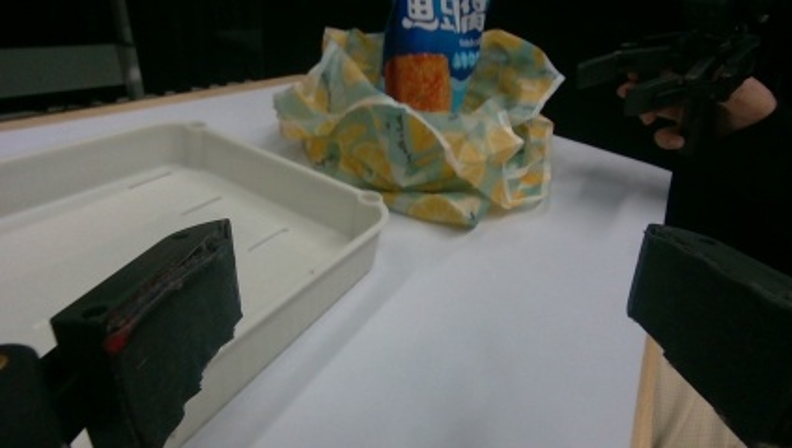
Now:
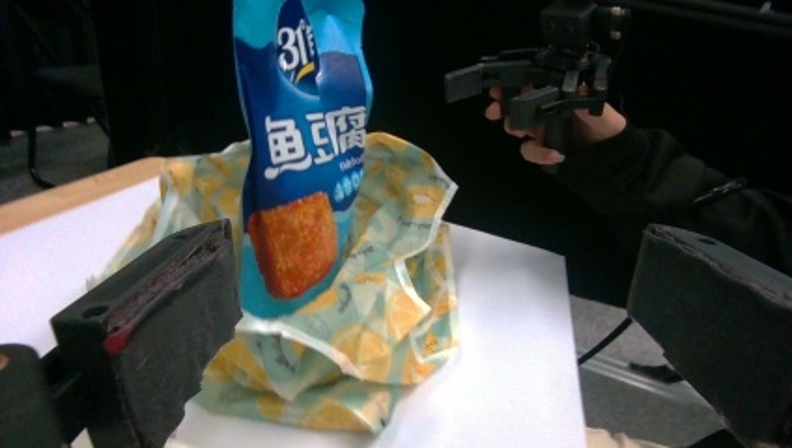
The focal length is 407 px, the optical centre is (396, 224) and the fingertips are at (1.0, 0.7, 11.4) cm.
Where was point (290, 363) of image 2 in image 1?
[407, 151]
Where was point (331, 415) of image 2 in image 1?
[432, 205]
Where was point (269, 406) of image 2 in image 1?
[387, 196]
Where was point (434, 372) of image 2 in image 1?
[521, 211]
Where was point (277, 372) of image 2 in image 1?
[397, 155]
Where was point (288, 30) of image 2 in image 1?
out of view
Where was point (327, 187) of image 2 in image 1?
[448, 52]
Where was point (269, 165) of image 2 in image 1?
[406, 16]
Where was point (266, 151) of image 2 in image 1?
[405, 4]
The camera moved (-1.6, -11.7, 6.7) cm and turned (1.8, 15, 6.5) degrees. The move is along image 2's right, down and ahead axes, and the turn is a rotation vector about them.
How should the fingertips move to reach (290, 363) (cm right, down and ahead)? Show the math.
In image 1: (407, 151)
Lens distortion: small
With the camera's turn undone = (407, 151) rotated by (-1.8, -15, -6.5) degrees = (291, 168)
Shift in y = 168 - 363 = -195 px
Pixels from centre = 168 - 224 = -56 px
Depth = (focal length * move down - pixels from centre * move ahead) / shift = (407 * (-11.7) - (-56) * 6.7) / (-195) = (-4761.9 - (-375.2)) / (-195) = -4386.7 / (-195) = 22.5 cm
Right of the camera = (x - centre x) * depth / focal length = (290 - 396) * 22.5 / 407 = -5.9 cm
Down from the camera = (y - centre y) * depth / focal length = (363 - 224) * 22.5 / 407 = 7.7 cm
From the fingertips = (right, down, depth) - fingertips = (-5.9, 7.7, 22.5) - (1.0, 0.7, 11.4) = (-6.9, 7.0, 11.1) cm
Between the fingers? no
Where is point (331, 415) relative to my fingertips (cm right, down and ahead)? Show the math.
In image 1: (432, 205)
Lens distortion: small
With the camera's turn undone = (432, 205) rotated by (-1.8, -15, -6.5) degrees = (323, 220)
Shift in y = 220 - 415 = -195 px
Pixels from centre = 220 - 224 = -4 px
Depth = (focal length * move down - pixels from centre * move ahead) / shift = (407 * (-11.7) - (-4) * 6.7) / (-195) = (-4761.9 - (-26.8)) / (-195) = -4735.1 / (-195) = 24.3 cm
Right of the camera = (x - centre x) * depth / focal length = (331 - 396) * 24.3 / 407 = -3.9 cm
Down from the camera = (y - centre y) * depth / focal length = (415 - 224) * 24.3 / 407 = 11.4 cm
From the fingertips = (right, down, depth) - fingertips = (-3.9, 11.4, 24.3) - (1.0, 0.7, 11.4) = (-4.9, 10.7, 12.9) cm
Between the fingers? no
